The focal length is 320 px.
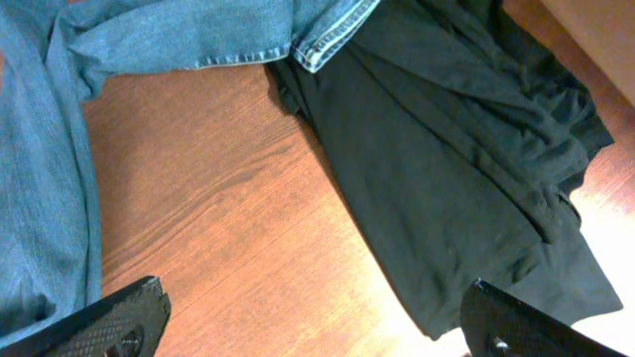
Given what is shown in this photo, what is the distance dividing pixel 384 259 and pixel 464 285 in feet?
0.292

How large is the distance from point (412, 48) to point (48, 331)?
14.36 inches

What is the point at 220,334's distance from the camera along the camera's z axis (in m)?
0.353

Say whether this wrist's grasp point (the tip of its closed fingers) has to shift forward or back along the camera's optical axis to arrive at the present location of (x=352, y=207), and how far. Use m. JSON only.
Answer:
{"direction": "forward", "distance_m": 0.272}

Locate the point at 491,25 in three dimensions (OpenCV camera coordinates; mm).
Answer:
(219, -189, 395)

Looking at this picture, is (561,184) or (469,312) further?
(561,184)

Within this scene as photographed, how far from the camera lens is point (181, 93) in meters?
0.380

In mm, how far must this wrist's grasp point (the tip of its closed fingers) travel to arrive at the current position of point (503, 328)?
49

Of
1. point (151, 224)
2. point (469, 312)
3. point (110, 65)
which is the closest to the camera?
point (469, 312)

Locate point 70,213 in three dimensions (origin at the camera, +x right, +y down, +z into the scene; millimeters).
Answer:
(-247, 37, 323)

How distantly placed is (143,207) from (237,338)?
0.181m

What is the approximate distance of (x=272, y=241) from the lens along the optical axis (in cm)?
36.6

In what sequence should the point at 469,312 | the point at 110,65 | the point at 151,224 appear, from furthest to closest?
the point at 151,224, the point at 110,65, the point at 469,312

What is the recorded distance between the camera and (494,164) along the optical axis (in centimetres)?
34.1

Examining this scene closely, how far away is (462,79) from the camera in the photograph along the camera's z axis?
34.4cm

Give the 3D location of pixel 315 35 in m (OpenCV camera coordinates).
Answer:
(0.000, -0.147, 0.332)

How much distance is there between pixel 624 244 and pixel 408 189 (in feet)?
0.911

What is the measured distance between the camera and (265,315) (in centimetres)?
35.7

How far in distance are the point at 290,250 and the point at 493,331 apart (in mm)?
298

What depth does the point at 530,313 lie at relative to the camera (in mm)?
70

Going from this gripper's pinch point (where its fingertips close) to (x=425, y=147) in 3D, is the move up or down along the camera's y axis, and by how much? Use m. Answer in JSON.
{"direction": "up", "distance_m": 0.068}

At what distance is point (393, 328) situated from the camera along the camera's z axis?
0.362m

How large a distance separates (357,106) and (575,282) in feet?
1.011

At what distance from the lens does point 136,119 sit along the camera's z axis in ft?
1.227

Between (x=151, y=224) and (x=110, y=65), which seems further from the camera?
(x=151, y=224)

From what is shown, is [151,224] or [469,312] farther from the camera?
[151,224]

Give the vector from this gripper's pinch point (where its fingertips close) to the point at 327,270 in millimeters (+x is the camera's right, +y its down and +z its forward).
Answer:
(15, 70, 271)
